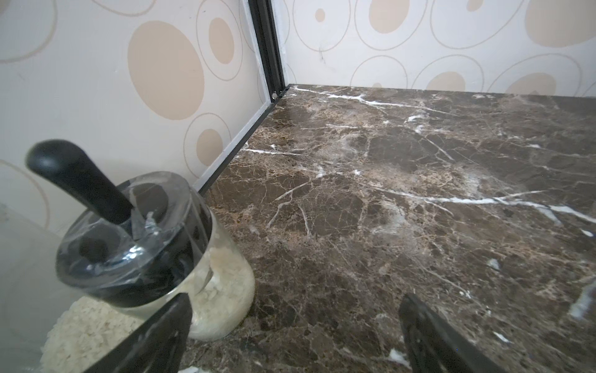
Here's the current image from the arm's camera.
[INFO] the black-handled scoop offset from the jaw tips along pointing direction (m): 0.008
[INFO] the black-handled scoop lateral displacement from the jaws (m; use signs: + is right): -0.081
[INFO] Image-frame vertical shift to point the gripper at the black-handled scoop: up
